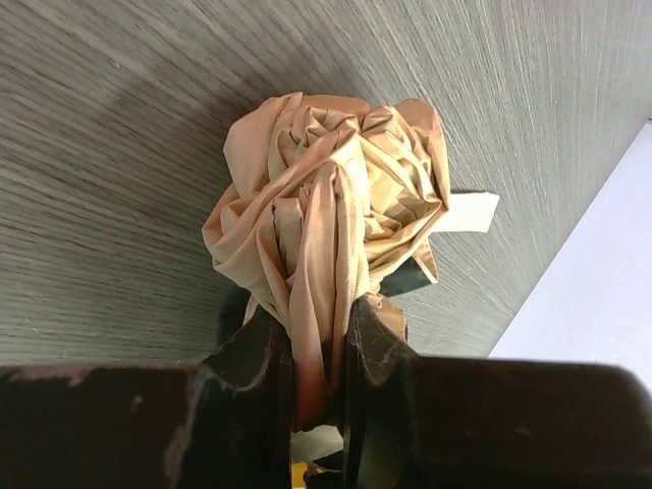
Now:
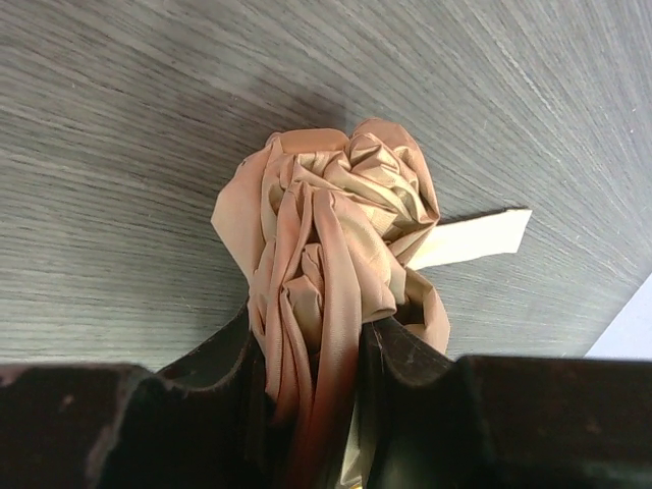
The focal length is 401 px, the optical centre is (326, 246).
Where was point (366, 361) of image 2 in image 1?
on the gripper
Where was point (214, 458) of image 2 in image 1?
on the gripper
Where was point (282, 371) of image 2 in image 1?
moved
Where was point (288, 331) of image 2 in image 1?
moved
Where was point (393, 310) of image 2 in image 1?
moved
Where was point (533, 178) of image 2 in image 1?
hidden
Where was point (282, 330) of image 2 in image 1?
moved
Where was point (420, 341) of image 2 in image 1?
on the gripper
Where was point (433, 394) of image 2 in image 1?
on the gripper
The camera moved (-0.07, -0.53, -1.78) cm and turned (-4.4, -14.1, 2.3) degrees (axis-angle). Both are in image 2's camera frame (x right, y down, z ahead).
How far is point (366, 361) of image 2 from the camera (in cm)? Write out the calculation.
Match in image 1: it moves with the camera, so can't triangulate
Estimated depth ≈ 9.1 cm
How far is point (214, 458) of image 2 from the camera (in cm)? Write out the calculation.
Match in image 1: it moves with the camera, so can't triangulate
Estimated depth ≈ 6.0 cm
